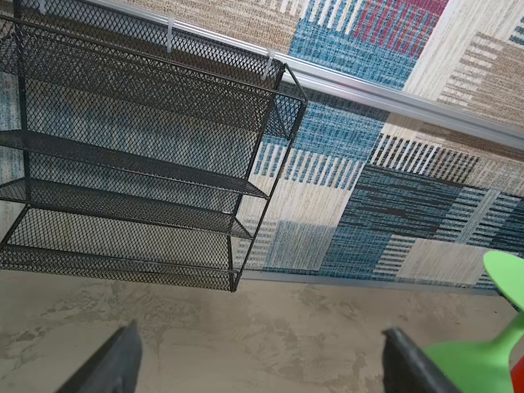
**Sideways distance, fingertips to the rack at (109, 113)? Tell me briefly.**
0.222 metres to the left, more or less.

**Would the rack at (109, 113) remain out ahead of the end effector after it moves 0.9 metres forward?**
Nope.

